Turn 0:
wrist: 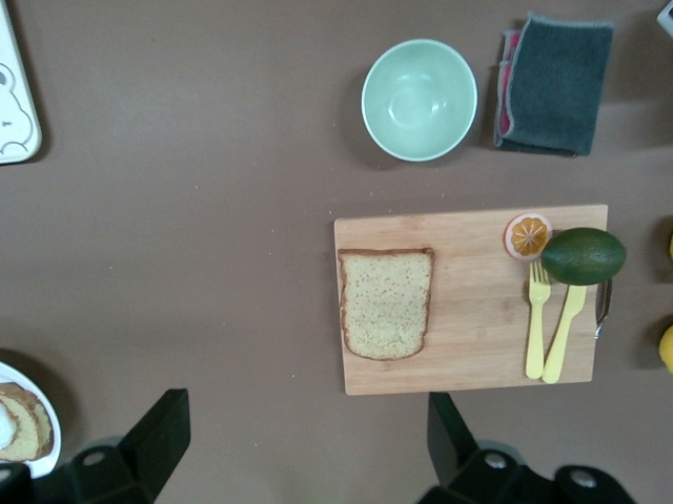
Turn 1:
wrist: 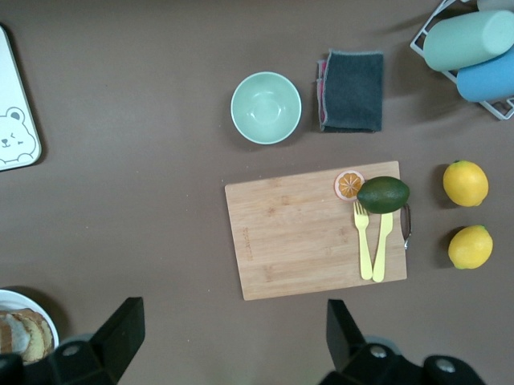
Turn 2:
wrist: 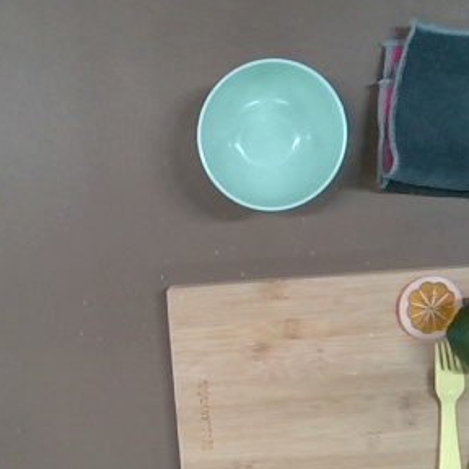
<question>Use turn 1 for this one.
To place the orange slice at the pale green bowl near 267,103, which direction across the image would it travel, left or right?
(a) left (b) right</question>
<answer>(a)</answer>
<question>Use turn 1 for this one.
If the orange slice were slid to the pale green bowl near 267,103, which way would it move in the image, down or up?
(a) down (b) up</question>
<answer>(b)</answer>
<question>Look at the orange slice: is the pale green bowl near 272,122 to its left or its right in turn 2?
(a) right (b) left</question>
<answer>(b)</answer>
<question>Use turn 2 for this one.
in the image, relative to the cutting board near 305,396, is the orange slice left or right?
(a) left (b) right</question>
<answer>(b)</answer>
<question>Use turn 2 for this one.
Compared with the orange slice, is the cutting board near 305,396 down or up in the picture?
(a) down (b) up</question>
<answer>(a)</answer>
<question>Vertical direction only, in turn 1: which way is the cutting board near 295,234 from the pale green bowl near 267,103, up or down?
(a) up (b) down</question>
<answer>(b)</answer>
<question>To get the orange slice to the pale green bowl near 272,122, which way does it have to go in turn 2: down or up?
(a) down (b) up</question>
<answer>(b)</answer>
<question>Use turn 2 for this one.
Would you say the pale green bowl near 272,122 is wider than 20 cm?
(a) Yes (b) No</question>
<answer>(b)</answer>
